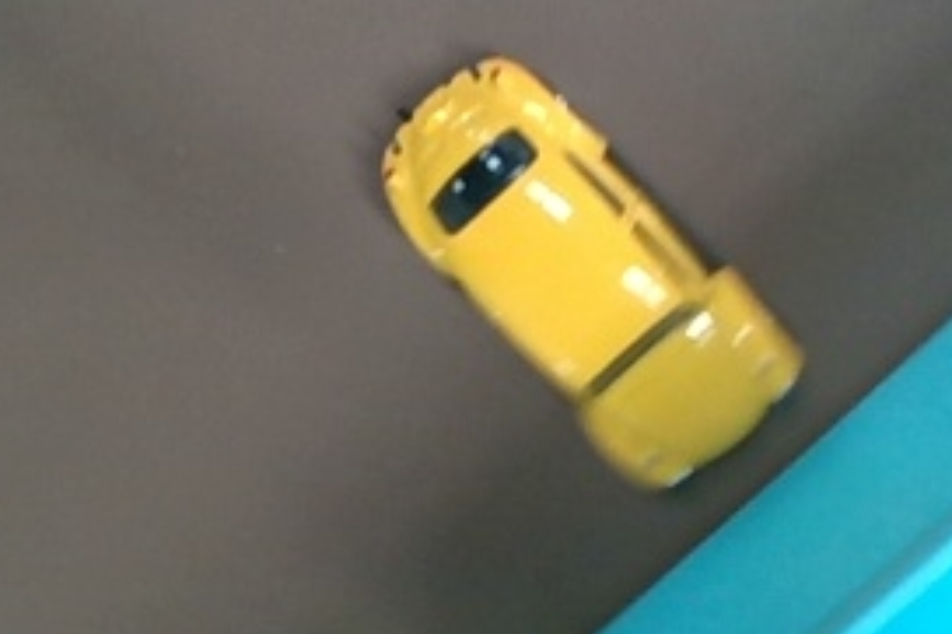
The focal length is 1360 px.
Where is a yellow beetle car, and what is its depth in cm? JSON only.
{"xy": [670, 359], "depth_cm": 29.6}
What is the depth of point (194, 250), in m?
0.33
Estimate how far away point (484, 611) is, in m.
0.34
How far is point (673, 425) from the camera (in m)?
0.30
